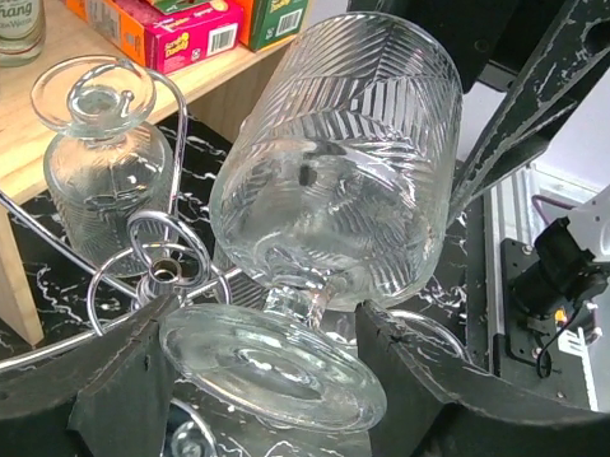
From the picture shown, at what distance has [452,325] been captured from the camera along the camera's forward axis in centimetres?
63.9

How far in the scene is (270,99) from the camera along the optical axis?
0.141m

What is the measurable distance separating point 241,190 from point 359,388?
0.058 meters

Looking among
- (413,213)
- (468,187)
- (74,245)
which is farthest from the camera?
(74,245)

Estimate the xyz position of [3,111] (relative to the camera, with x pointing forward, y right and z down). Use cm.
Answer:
(36.8, -23.2, -9.0)

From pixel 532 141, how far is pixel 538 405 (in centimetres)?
15.9

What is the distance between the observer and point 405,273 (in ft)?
0.440

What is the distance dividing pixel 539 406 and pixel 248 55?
483 mm

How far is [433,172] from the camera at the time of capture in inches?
5.02

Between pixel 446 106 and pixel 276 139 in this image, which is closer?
pixel 276 139

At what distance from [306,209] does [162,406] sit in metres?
0.061

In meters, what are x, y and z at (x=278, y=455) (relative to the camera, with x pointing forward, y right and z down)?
(0.479, -0.026, 0.223)

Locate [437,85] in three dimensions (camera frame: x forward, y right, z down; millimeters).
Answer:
(145, 37, -40)

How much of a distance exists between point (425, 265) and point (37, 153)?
0.324 meters

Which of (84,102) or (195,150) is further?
(195,150)

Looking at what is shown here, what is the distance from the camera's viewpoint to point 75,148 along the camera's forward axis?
24.1 centimetres

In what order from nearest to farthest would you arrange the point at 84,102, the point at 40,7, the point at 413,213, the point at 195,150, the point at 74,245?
the point at 413,213 → the point at 84,102 → the point at 74,245 → the point at 40,7 → the point at 195,150

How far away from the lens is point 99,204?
9.89 inches

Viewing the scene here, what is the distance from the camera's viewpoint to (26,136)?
36.0 centimetres

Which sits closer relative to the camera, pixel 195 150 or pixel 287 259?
pixel 287 259

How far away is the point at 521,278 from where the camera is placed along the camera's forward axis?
0.678 meters

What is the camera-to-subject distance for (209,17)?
0.448m
